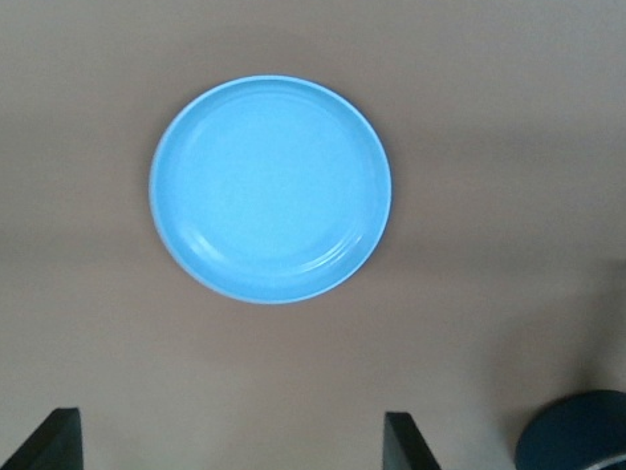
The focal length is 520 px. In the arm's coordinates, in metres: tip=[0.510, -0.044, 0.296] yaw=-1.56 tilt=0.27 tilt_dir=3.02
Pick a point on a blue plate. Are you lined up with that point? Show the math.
Blue plate: pixel (272, 182)
Spot straight below the gripper: (266, 177)
Error right in the image ≈ 0.005 m
Error up in the image ≈ -0.005 m
Image right, in the arm's axes = (cos(yaw), sin(yaw)) = (cos(-1.56), sin(-1.56)) = (0.011, -1.000)
Image up, in the arm's axes = (-sin(yaw), cos(yaw)) = (1.000, 0.011)
Move = error right · image right + error up · image up = 0.005 · (0.011, -1.000) + (-0.005) · (1.000, 0.011) = (-0.005, -0.005) m
Goal = tip + move = (0.510, -0.044) + (-0.005, -0.005) = (0.505, -0.049) m
Distance to move = √((-0.005)² + (-0.005)²) = 0.007 m
Lined up (within 0.02 m)? 0.007 < 0.02, so yes
